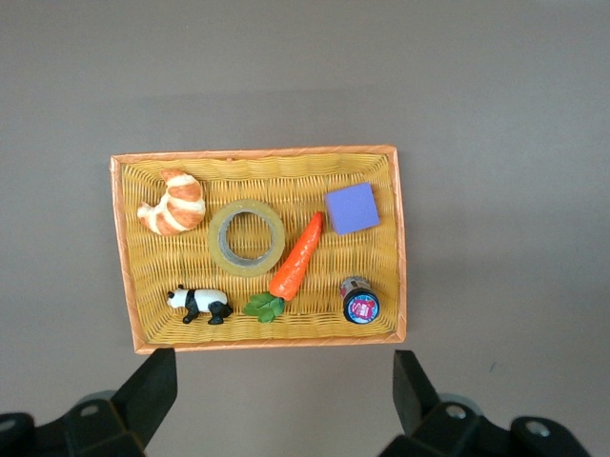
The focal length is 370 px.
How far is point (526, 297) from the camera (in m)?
0.60
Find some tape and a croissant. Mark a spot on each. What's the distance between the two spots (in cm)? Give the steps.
Tape: pixel (242, 267), depth ≈ 53.0 cm
Croissant: pixel (178, 211), depth ≈ 51.5 cm
Difference in the image plane ≈ 11.7 cm
Depth difference = 53.0 - 51.5 = 1.5 cm
Distance = √(difference in the image plane² + depth difference²) = √(11.7² + 1.5²) = 11.8 cm
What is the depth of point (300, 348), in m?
0.60
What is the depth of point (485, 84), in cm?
56.4
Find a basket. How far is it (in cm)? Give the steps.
Location: (291, 180)
Edge pixels: (121, 254), (404, 242)
Apparent size = √((404 - 121)² + (254 - 242)²) = 283 px
Real size ≈ 39.5 cm
Depth = focal length × real size / apparent size = 370 × 39.5 / 283 = 51.6 cm
